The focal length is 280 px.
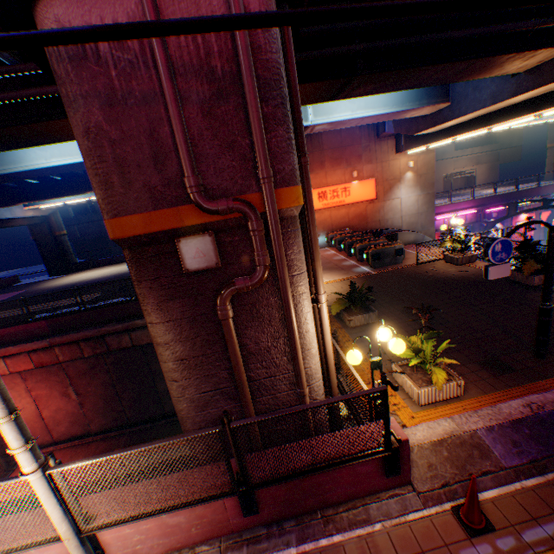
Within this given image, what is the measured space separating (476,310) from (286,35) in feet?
31.6

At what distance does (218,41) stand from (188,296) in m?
3.83

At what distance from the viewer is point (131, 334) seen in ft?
46.5

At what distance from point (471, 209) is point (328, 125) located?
22.4 m

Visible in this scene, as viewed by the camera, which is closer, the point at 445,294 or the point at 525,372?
the point at 525,372

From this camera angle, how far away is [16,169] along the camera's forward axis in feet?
39.6

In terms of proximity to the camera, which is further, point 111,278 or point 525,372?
point 111,278

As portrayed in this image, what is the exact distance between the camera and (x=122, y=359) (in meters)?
14.5

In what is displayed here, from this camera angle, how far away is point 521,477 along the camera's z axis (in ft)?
14.8

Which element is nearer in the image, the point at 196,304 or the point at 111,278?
the point at 196,304

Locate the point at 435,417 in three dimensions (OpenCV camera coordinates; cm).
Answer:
(323, 286, 564)

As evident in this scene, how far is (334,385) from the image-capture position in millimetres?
6285

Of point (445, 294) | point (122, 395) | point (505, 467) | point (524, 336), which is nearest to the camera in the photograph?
point (505, 467)

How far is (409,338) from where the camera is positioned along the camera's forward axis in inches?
250

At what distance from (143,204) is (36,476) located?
3749 millimetres

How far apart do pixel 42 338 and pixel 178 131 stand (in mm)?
14957

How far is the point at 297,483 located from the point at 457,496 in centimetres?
257

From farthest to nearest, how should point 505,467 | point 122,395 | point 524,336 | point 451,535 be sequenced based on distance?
point 122,395 → point 524,336 → point 505,467 → point 451,535

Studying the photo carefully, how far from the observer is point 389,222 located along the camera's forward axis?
23.0 meters

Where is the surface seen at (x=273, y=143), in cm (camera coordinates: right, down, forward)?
(-6, -210, 434)

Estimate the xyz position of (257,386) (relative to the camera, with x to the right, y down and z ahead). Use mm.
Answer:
(-388, 2179, 5512)

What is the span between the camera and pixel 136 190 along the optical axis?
424 cm

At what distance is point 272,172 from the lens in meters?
4.23
